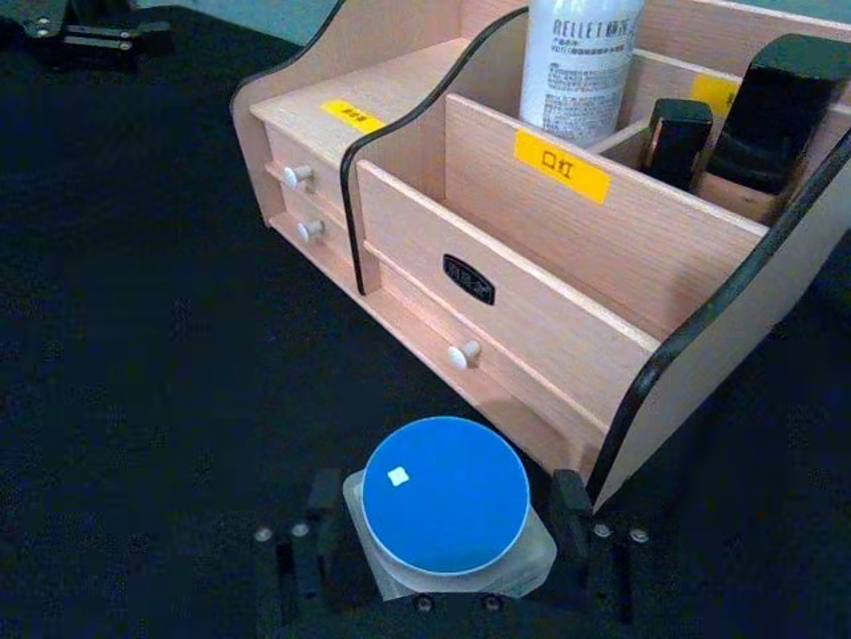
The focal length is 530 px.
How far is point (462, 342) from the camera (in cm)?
26.1
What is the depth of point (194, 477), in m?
0.23
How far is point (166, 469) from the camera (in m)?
0.24
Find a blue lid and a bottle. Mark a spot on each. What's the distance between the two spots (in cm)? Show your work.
Blue lid: at (444, 479), depth: about 16.9 cm
Bottle: at (580, 40), depth: about 19.9 cm
Offset across the image: about 16.7 cm
Depth offset = 19.9 - 16.9 = 3.0 cm
Total distance = sqrt(offset across the image^2 + depth offset^2) = sqrt(16.7^2 + 3.0^2) = 17.0 cm
